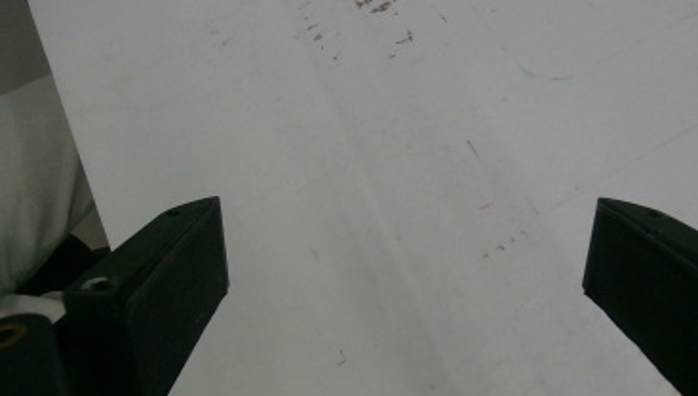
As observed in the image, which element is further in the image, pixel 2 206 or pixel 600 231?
pixel 2 206

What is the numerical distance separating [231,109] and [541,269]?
229 millimetres

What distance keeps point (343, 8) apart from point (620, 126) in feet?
0.706

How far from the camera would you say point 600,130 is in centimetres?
27.2

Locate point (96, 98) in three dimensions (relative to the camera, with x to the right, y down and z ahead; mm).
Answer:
(-179, -71, 298)

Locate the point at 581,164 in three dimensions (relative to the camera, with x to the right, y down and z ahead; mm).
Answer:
(154, -22, 266)

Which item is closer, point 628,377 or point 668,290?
point 668,290

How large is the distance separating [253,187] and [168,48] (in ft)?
0.427

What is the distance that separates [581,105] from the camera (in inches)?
10.94

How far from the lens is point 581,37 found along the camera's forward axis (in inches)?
11.57

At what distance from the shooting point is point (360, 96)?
28.8 centimetres

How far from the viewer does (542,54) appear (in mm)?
291

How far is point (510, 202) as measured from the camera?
26.1 centimetres

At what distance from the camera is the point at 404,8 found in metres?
0.307

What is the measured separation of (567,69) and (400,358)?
0.229 meters

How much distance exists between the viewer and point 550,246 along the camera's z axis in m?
0.252

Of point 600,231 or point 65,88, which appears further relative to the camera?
point 65,88

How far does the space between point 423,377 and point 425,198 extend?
0.349 feet

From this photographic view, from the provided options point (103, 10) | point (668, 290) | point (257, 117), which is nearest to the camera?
point (668, 290)

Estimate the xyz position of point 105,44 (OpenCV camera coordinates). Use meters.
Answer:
(-0.181, -0.114, 0.311)

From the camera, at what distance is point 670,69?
0.283 m

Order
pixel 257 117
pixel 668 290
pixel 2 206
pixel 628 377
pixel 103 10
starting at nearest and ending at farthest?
pixel 668 290
pixel 628 377
pixel 257 117
pixel 103 10
pixel 2 206

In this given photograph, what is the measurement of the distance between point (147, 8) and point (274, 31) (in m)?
0.102
